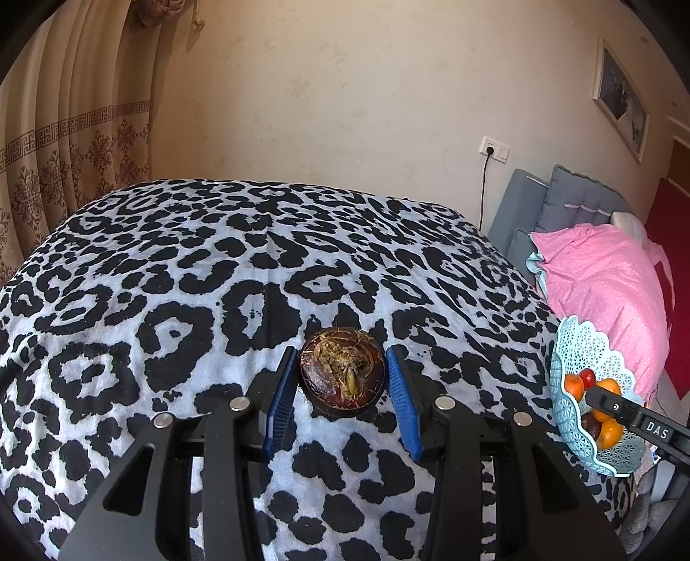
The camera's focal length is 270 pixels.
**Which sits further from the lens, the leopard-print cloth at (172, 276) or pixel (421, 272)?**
pixel (421, 272)

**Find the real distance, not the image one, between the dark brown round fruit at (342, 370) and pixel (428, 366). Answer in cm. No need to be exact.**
approximately 14cm

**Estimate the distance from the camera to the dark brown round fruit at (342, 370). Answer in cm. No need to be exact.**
approximately 10cm

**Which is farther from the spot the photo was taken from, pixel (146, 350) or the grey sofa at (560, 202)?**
the grey sofa at (560, 202)

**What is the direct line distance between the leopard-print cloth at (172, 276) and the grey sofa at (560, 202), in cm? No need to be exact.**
approximately 149cm

